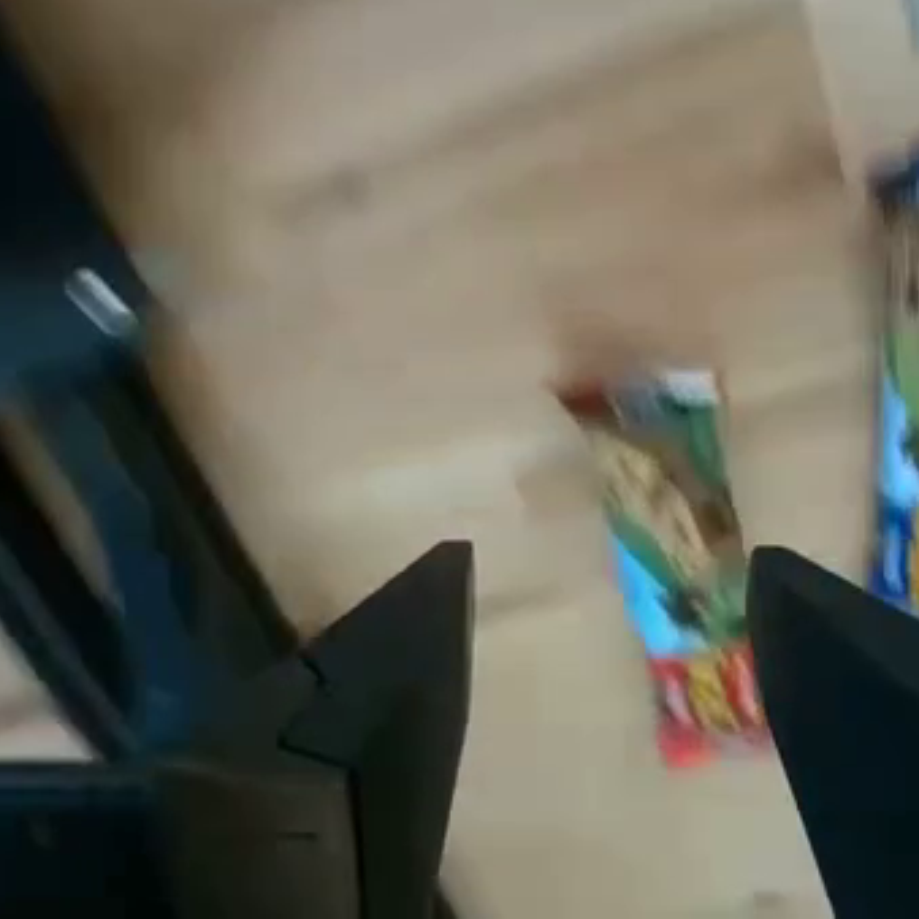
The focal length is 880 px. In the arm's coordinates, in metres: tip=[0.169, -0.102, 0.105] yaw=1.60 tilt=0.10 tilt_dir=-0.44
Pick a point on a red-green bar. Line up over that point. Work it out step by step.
Red-green bar: at (670, 589)
Going straight down, the gripper lands at: (607, 318)
Error right in the image ≈ 0.018 m
Error up in the image ≈ -0.068 m
Image right, in the arm's axes = (cos(yaw), sin(yaw)) = (cos(1.60), sin(1.60)) = (-0.029, 1.000)
Image up, in the arm's axes = (-sin(yaw), cos(yaw)) = (-1.000, -0.029)
Move = error right · image right + error up · image up = 0.018 · (-0.029, 1.000) + (-0.068) · (-1.000, -0.029) = (0.067, 0.020) m
Goal = tip + move = (0.169, -0.102) + (0.067, 0.020) = (0.236, -0.082) m
Length of the move = √(0.067² + 0.020²) = 0.070 m
Lined up to begin with (within 0.02 m)? 0.070 ≥ 0.02, so no
